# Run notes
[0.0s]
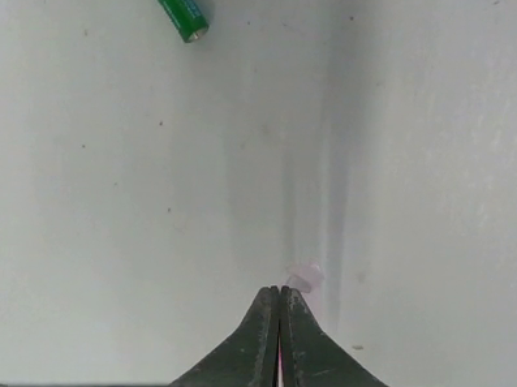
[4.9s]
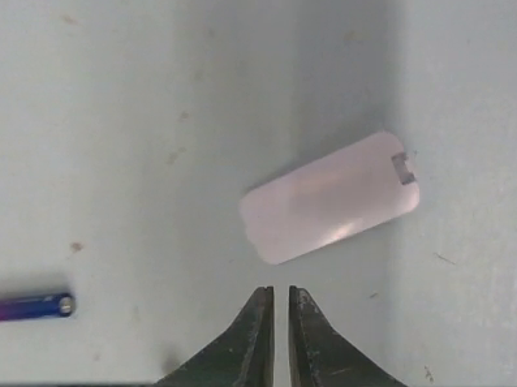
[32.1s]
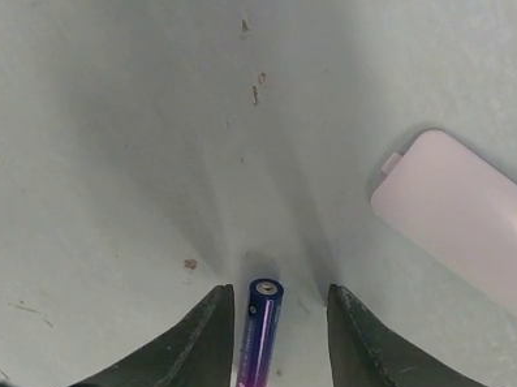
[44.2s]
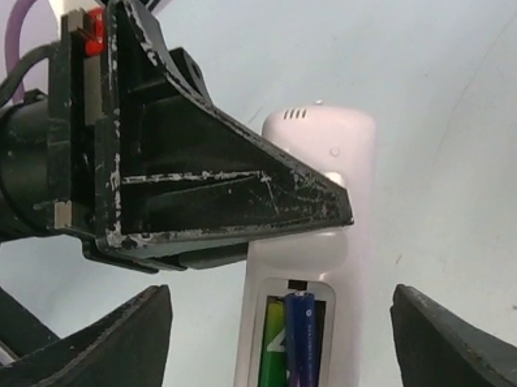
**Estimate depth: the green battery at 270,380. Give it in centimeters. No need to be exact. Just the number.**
18

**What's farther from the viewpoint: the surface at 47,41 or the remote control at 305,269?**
surface at 47,41

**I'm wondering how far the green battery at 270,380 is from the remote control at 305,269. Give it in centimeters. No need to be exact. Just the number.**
4

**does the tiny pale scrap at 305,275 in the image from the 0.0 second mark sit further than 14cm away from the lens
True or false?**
True

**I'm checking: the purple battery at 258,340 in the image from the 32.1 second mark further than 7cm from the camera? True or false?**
True

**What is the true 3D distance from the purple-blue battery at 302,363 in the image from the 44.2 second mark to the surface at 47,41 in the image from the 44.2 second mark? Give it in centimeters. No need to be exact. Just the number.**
62

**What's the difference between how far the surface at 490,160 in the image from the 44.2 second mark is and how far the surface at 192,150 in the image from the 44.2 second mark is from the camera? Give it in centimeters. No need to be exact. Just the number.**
30

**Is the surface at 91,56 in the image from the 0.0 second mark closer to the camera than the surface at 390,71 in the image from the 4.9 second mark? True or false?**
False

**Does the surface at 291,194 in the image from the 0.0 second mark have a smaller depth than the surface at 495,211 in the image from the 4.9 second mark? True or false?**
False

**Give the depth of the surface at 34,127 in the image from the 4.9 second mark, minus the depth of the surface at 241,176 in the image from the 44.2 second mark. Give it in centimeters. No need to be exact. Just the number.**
3

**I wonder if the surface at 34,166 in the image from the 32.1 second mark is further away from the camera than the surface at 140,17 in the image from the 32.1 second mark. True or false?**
True

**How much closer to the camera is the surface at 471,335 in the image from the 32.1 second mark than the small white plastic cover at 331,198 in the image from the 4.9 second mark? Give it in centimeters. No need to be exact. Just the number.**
3

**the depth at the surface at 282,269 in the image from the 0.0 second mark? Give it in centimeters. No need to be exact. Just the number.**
20

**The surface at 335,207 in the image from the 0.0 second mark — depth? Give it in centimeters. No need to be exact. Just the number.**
19

